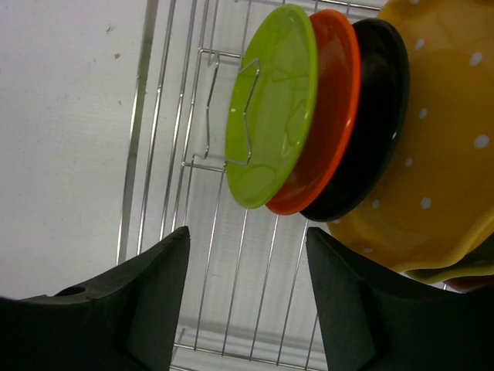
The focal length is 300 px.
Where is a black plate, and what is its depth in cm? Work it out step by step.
Position in the image: (383, 104)
Edges: (338, 217), (391, 25)
Size in the image = sqrt((391 - 338)^2 + (217 - 25)^2) = 199 px
Physical size: about 12.1 cm
Depth = focal length * physical size / size in the image = 300 * 12.1 / 199 = 18.2 cm
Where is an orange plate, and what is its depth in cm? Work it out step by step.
Position in the image: (338, 84)
Edges: (299, 210), (344, 16)
Size in the image = sqrt((344 - 299)^2 + (210 - 16)^2) = 199 px
Physical size: about 12.1 cm
Depth = focal length * physical size / size in the image = 300 * 12.1 / 199 = 18.2 cm
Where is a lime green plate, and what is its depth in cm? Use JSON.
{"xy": [282, 49], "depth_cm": 20.3}
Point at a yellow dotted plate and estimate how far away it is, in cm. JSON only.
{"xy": [428, 212], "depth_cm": 18.0}
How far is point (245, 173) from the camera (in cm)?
23.9
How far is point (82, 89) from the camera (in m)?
0.315
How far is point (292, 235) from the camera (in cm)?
32.2
